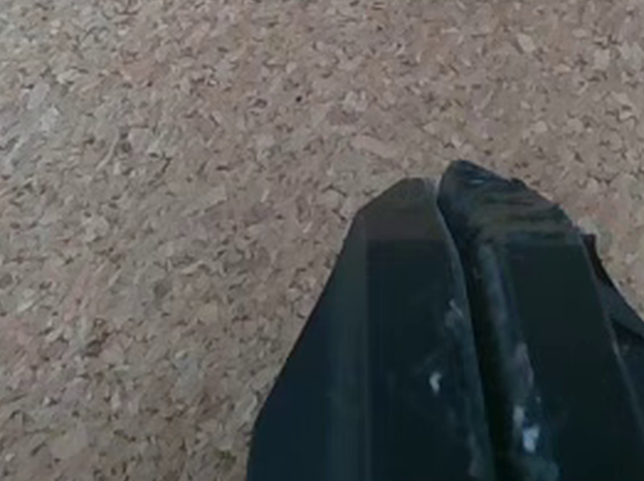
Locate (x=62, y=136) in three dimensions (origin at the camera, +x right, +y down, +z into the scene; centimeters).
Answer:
(-3.1, -1.2, 11.7)

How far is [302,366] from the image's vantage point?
7.8 cm

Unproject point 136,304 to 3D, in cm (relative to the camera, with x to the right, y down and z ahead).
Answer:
(-1.9, 0.7, 10.4)

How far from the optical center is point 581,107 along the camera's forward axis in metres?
0.115

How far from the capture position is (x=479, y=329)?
7.3 centimetres

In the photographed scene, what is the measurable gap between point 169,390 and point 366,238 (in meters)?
0.027

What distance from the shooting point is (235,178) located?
11.2 centimetres

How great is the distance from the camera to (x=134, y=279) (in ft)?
0.347

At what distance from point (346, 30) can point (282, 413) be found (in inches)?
2.48

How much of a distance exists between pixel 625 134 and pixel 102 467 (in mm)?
68

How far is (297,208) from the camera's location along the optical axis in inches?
4.31

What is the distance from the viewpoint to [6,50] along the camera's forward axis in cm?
12.4

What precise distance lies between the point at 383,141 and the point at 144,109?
29mm

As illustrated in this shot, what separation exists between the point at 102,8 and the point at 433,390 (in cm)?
8.2

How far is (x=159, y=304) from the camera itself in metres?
0.104

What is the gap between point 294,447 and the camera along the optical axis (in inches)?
2.77

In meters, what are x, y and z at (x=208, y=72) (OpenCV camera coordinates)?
(-0.014, -0.021, 0.121)
